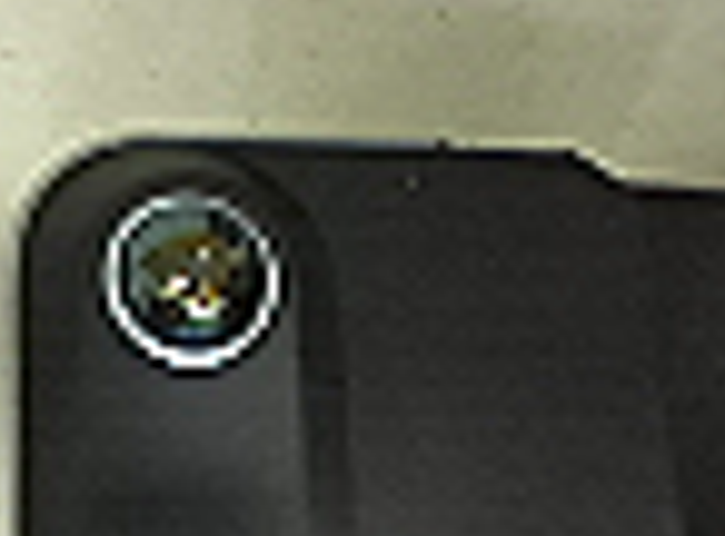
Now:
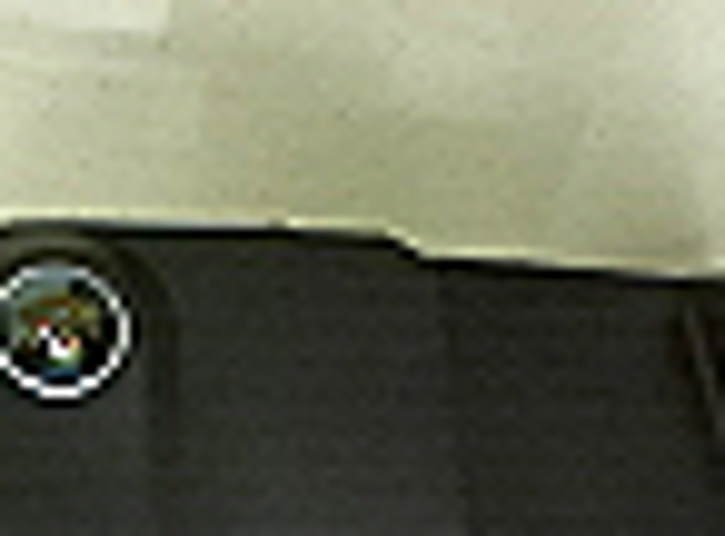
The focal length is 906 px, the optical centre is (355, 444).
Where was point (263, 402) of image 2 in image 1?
[438, 367]
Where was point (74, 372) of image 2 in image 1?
[217, 333]
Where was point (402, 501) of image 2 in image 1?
[610, 490]
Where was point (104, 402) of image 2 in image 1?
[249, 370]
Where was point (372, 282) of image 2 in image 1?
[563, 215]
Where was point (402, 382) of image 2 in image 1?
[605, 339]
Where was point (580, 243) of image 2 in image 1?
[706, 164]
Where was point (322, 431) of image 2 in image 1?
[511, 404]
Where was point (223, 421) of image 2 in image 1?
[391, 393]
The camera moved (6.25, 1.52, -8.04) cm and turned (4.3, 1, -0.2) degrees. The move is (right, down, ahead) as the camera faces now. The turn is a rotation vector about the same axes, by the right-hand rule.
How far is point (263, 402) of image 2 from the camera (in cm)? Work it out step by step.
Same point in image 1: (438, 367)
Lens distortion: small
Corrected for the turn = (438, 367) rotated by (-4.3, -1, 0.2) degrees = (422, 436)
Disparity in x = 422 - 263 = 159 px
Pixels from centre = 422 - 355 = 67 px
Depth = (focal length · move right - pixels from centre · move ahead) / disparity = (906 · 6.25 - 67 · (-8.04)) / 159 = (5662.5 - (-538.68)) / 159 = 6201.18 / 159 = 39.0 cm
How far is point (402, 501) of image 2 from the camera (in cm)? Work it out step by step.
Same point in image 1: (610, 490)
Lens distortion: small
Corrected for the turn = (610, 490) rotated by (-4.3, -1, 0.2) degrees = (594, 559)
Disparity in x = 594 - 402 = 192 px
Pixels from centre = 594 - 355 = 239 px
Depth = (focal length · move right - pixels from centre · move ahead) / disparity = (906 · 6.25 - 239 · (-8.04)) / 192 = (5662.5 - (-1921.56)) / 192 = 7584.06 / 192 = 39.5 cm
